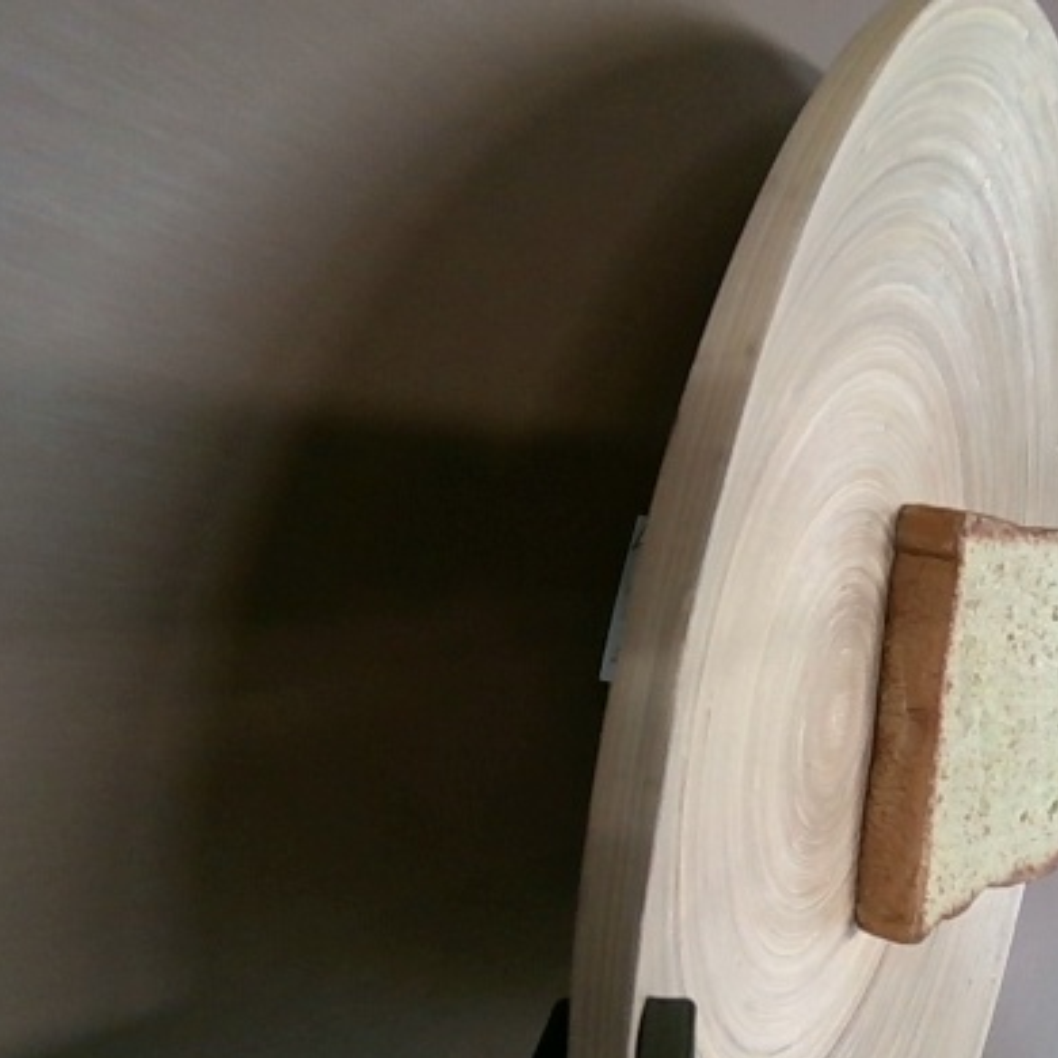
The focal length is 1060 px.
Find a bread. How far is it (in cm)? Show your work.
Position in the image: (1013, 622)
Opposite edges: (984, 890), (1025, 526)
Size in pixels = √((1025 - 984)² + (890 - 526)²) = 366 px
Physical size ≈ 9.7 cm
Distance = focal length × physical size / size in pixels = 1060 × 9.7 / 366 = 28.1 cm
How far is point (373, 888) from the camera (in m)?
0.173
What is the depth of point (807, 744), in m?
0.228
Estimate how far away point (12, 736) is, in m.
0.123
